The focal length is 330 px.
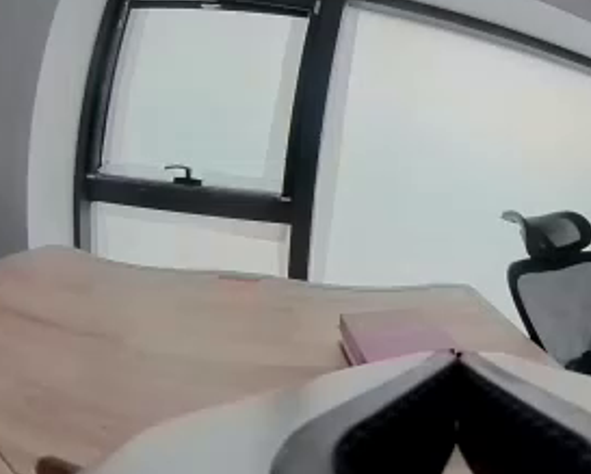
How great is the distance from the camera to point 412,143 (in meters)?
1.24

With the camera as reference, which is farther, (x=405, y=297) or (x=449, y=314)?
(x=405, y=297)

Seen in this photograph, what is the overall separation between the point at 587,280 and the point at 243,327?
890 millimetres

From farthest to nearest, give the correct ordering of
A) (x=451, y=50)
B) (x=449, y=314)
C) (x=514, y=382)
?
(x=451, y=50)
(x=449, y=314)
(x=514, y=382)

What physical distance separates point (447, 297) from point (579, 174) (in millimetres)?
1051

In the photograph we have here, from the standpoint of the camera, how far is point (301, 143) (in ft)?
3.95

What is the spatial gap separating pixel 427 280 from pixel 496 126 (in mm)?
755

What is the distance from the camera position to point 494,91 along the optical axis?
1.13 meters

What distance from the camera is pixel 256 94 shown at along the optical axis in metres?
1.29

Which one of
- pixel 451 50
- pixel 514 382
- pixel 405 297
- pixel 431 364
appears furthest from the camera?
pixel 451 50

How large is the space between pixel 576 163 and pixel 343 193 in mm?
1138

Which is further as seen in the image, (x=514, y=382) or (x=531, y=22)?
(x=531, y=22)

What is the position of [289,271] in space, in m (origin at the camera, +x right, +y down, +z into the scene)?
(-0.026, 0.129, 1.304)

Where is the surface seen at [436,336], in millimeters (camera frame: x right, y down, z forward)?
(219, 173, 506)

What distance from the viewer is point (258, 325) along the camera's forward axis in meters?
0.71

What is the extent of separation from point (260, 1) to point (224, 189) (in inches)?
29.11

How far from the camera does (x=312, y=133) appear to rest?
1192mm

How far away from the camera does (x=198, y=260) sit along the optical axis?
143.3 cm

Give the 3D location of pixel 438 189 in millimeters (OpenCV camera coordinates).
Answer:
(574, -193, 1257)

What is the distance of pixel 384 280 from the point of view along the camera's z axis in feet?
4.49

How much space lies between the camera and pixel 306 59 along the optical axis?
1.16 meters

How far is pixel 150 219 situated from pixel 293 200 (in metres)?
0.61

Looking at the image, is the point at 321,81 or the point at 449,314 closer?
the point at 449,314
